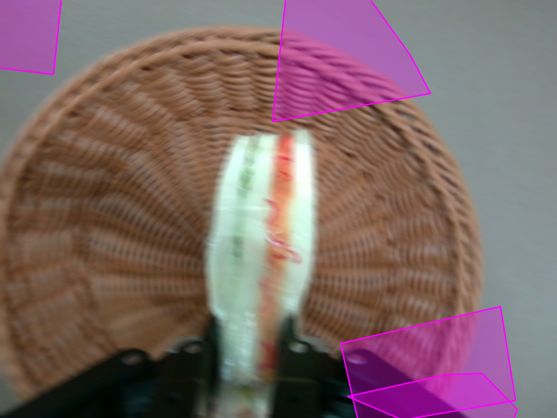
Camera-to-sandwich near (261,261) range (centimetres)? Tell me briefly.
I'd say 14.2 cm.
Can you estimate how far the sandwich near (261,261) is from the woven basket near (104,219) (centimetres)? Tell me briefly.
It comes to 14.8 cm.
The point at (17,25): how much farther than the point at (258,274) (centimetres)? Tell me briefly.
8.8 cm, approximately.
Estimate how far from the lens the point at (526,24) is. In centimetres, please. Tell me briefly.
24.1 cm.
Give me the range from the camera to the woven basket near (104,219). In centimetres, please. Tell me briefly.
Maybe 23.4 cm.
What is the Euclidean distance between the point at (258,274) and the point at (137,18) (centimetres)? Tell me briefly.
Close to 20.4 cm.
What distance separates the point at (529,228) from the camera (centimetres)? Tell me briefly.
About 25.7 cm from the camera.
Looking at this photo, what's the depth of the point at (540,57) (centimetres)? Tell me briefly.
Maybe 24.3 cm.
